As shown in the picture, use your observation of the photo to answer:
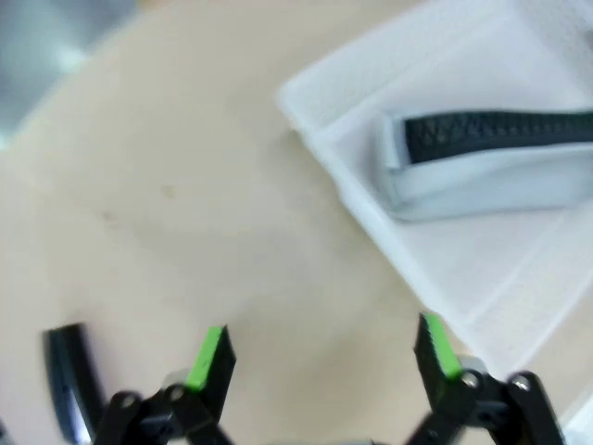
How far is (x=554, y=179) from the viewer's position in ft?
0.749

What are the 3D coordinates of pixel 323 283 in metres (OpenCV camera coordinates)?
(0.020, 0.040, 0.241)

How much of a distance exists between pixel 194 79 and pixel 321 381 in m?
0.266

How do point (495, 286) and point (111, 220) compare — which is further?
point (111, 220)

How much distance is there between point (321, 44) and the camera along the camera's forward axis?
0.256 meters

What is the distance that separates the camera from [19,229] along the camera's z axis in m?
0.259

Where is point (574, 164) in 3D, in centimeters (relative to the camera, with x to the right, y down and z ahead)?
(23.7, -5.4, 21.5)

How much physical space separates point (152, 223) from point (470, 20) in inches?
12.70

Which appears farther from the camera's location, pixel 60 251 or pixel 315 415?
pixel 60 251

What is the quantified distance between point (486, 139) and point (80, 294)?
1.066ft

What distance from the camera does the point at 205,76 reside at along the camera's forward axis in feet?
0.853

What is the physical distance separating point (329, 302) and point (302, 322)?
0.024 metres

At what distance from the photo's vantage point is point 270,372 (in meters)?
0.237

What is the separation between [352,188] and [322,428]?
18.8 cm

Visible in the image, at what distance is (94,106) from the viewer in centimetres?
26.6

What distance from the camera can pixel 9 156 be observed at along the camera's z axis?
0.882ft

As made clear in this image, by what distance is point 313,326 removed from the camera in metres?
0.239

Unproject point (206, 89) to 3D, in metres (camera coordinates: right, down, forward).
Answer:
(-0.075, -0.116, 0.259)

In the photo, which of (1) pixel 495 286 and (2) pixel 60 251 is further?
(2) pixel 60 251

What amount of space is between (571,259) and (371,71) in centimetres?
23.9

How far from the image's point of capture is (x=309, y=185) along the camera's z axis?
247 mm
